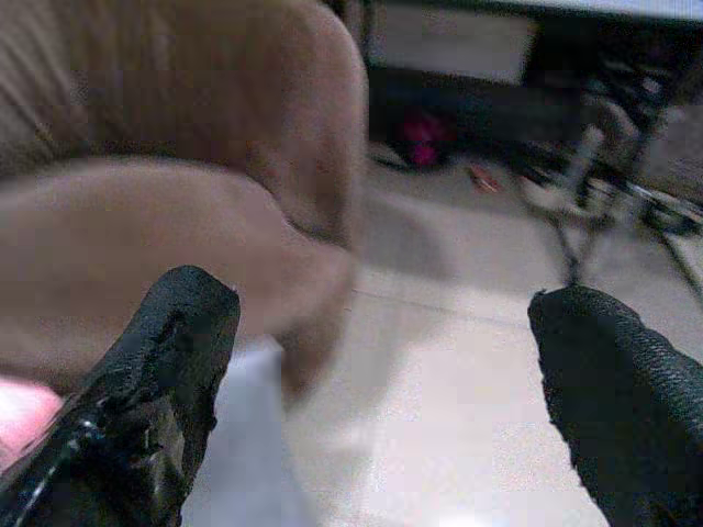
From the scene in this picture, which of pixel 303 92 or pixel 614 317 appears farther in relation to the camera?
pixel 303 92

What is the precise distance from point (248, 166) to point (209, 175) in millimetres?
85

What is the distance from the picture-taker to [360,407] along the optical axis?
923mm

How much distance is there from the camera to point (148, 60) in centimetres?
85.9

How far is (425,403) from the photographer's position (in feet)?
3.078

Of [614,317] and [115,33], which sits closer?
[614,317]

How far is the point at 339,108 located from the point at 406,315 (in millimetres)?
598

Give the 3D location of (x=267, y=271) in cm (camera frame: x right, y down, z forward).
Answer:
(-12.4, 1.8, 69.2)

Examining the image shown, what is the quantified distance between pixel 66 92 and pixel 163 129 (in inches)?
7.15

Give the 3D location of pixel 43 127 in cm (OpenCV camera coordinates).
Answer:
(-58.6, -25.6, 85.7)

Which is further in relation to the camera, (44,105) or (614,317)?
(44,105)

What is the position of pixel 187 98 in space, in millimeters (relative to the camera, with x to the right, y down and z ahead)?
(-315, -320, 875)

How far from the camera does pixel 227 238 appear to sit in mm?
737

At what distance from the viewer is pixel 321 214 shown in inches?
29.27

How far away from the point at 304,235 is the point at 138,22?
52.7cm

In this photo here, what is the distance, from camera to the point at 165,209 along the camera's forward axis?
2.576ft

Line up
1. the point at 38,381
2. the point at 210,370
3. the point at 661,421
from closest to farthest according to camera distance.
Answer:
the point at 661,421, the point at 210,370, the point at 38,381

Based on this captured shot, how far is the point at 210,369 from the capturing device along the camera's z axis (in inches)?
3.35

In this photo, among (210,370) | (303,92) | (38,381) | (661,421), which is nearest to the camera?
(661,421)

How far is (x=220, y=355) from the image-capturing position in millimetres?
91

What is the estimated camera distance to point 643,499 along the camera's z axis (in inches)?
2.63

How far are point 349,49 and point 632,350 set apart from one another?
0.783 metres

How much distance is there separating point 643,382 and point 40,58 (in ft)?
3.450
